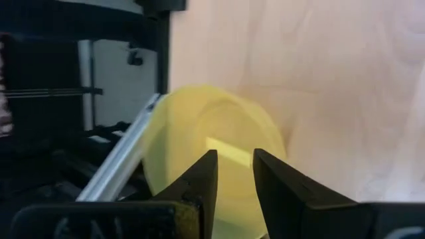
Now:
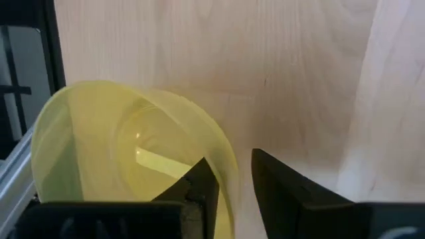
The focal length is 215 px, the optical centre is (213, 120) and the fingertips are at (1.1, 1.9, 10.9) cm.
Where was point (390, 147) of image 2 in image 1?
out of view
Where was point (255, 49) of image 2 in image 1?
[329, 54]
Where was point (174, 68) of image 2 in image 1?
[258, 70]
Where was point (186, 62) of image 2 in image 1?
[268, 65]
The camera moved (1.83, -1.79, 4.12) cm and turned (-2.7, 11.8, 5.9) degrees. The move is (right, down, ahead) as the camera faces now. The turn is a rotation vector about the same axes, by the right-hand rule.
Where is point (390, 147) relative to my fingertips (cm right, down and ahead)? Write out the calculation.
Match in image 1: out of view, so can't triangulate
Depth by eye: about 9.2 cm
Right of the camera = (x - centre x) * depth / focal length = (390 - 213) * 9.2 / 215 = 7.6 cm
Down from the camera = (y - centre y) * depth / focal length = (147 - 120) * 9.2 / 215 = 1.2 cm
From the fingertips = (right, down, depth) - fingertips = (7.6, 1.2, 9.2) - (1.1, 1.9, 10.9) = (6.5, -0.7, -1.7) cm
Would the fingertips close on that exact spot? no
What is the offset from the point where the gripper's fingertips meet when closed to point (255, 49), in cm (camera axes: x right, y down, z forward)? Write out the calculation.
Match in image 1: (329, 54)
Lens distortion: small, but the shift is too small to rely on once the turn is undone
Depth by eye: about 10.6 cm
Right of the camera = (x - centre x) * depth / focal length = (255 - 213) * 10.6 / 215 = 2.1 cm
Down from the camera = (y - centre y) * depth / focal length = (49 - 120) * 10.6 / 215 = -3.5 cm
From the fingertips = (right, down, depth) - fingertips = (2.1, -3.5, 10.6) - (1.1, 1.9, 10.9) = (1.0, -5.4, -0.3) cm
Would the fingertips close on that exact spot? no
